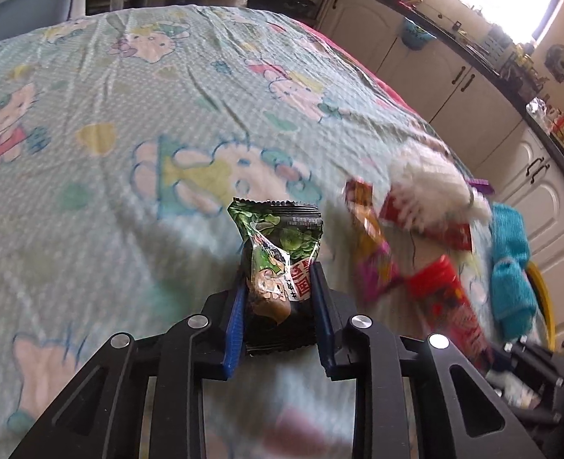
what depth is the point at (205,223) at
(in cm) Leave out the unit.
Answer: 13.4
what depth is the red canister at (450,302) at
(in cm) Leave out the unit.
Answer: 13.0
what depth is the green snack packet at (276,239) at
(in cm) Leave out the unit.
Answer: 12.4
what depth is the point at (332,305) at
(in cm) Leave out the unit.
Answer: 8.9
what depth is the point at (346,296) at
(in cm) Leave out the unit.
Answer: 9.8
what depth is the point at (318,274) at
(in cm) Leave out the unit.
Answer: 10.8
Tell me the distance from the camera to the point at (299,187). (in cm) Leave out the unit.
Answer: 17.1
